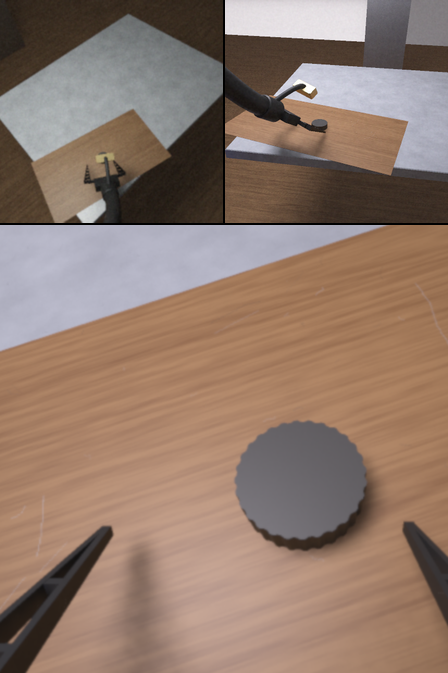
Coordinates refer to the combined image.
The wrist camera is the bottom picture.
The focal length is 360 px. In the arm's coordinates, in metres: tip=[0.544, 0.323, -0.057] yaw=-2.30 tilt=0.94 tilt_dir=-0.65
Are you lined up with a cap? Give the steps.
Cap: at (301, 485)
Spot straight below the gripper: (261, 536)
Offset right in the image ≈ 0.018 m
Offset up in the image ≈ 0.013 m
Image right, in the arm's axes = (cos(yaw), sin(yaw)) = (cos(-2.30), sin(-2.30)) = (-0.666, -0.746)
Image up, in the arm's axes = (-sin(yaw), cos(yaw)) = (0.746, -0.666)
Move = offset right * image right + offset up * image up = 0.018 * (-0.666, -0.746) + 0.013 * (0.746, -0.666) = (-0.002, -0.022) m
New position = tip + move = (0.544, 0.323) + (-0.002, -0.022) = (0.542, 0.301) m
Length of the move = sqrt((-0.002)^2 + (-0.022)^2) = 0.022 m
Lined up (within 0.02 m)? 0.022 >= 0.02, so no
